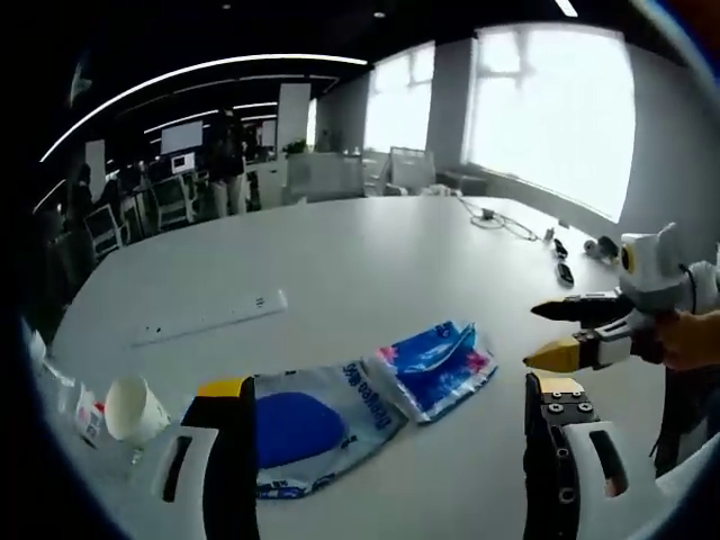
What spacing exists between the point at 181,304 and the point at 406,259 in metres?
0.463

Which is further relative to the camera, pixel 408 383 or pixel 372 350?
pixel 372 350

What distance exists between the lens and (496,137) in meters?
1.851

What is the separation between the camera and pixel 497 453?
0.559ft

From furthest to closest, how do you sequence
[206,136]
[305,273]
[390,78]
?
[390,78] → [206,136] → [305,273]

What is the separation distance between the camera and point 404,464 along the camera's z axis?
0.168m

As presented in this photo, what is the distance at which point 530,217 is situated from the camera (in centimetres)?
106.5

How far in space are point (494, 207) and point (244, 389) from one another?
4.190 feet

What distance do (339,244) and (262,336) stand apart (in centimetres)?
31.1

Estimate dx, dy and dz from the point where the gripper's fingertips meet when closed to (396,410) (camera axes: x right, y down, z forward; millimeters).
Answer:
(14, 70, 69)

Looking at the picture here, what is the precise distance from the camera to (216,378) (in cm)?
21.5

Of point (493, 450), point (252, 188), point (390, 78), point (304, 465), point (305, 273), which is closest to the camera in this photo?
point (304, 465)

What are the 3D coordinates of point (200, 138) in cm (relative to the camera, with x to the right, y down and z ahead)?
(-229.1, -173.2, 193.5)

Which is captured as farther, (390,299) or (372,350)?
(390,299)

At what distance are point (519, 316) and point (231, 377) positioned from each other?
0.443m

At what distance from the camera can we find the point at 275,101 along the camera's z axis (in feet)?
13.071

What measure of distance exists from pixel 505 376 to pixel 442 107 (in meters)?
2.906

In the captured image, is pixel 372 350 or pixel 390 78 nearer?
pixel 372 350

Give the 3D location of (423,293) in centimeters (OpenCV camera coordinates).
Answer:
(6.8, 2.7, 40.7)

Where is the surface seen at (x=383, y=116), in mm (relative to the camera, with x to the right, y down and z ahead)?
(-14, -2644, 3286)

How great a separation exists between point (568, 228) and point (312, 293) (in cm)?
138.5

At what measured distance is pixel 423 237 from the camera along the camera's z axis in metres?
0.628

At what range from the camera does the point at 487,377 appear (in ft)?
0.838

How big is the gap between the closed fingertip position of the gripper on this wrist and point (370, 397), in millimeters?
114

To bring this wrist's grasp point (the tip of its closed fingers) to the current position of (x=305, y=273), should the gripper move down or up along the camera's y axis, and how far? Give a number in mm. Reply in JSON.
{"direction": "up", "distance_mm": 57}

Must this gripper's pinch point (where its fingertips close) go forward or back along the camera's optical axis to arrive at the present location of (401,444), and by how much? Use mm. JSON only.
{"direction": "forward", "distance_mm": 61}

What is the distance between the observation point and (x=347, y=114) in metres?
4.129
